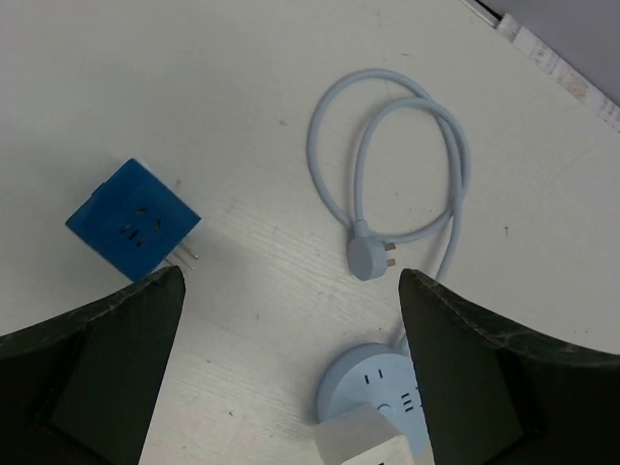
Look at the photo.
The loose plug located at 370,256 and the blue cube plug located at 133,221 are 0.181 m apart.
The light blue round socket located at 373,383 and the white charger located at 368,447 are 0.063 m apart.
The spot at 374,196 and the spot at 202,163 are 0.152 m apart.
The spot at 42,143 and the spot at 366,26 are 0.285 m apart.
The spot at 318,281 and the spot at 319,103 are 0.153 m apart.
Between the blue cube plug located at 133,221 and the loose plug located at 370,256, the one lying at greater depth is the loose plug.
